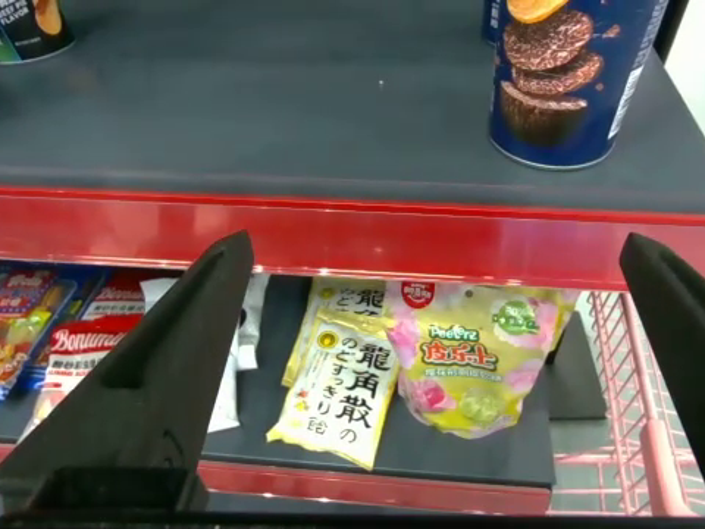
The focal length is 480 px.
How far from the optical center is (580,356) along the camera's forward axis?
1137 mm

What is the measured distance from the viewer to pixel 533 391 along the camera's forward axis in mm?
609

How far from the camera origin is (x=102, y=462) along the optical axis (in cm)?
6.9

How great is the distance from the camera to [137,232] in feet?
0.839

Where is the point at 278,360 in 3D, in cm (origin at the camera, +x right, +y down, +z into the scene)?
(-9.9, 13.0, 66.1)

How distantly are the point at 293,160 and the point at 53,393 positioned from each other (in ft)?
1.857

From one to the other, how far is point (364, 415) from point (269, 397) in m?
0.130

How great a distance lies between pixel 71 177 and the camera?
25.8 cm

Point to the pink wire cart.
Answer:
[635, 384]

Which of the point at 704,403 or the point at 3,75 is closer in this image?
the point at 704,403

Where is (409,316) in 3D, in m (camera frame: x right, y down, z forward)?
(0.058, 0.054, 0.496)

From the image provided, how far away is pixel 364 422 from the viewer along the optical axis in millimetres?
574

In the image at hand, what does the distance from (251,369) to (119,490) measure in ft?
1.996

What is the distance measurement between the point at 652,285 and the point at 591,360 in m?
1.152

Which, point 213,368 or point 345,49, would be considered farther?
point 345,49

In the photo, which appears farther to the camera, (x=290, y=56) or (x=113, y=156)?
(x=290, y=56)

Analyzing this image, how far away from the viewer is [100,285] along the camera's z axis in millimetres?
768

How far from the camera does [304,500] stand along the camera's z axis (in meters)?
0.593
